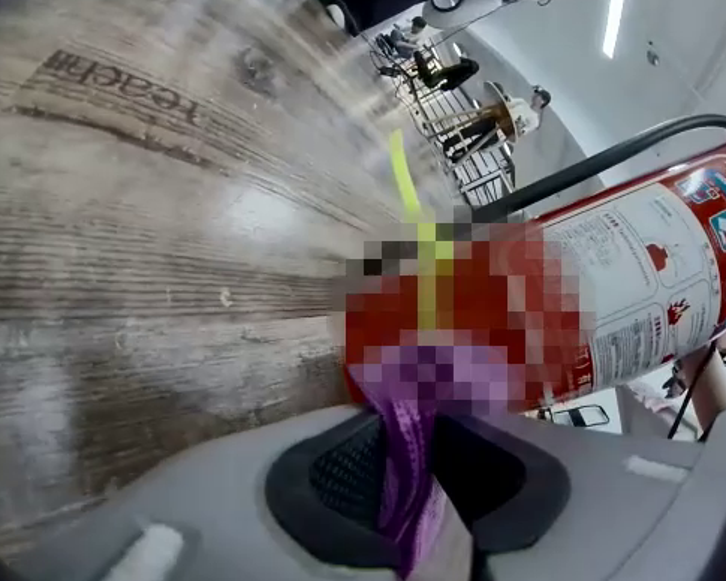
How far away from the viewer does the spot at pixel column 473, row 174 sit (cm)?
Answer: Roughly 322.2 cm.
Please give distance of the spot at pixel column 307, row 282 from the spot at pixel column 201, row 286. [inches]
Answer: Roughly 2.7 in.
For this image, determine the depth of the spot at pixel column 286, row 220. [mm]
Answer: Roughly 157 mm.
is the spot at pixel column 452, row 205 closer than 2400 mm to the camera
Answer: Yes.
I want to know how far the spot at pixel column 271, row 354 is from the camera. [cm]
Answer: Roughly 11.8 cm.
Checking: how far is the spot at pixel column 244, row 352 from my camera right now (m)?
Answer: Roughly 0.107 m.
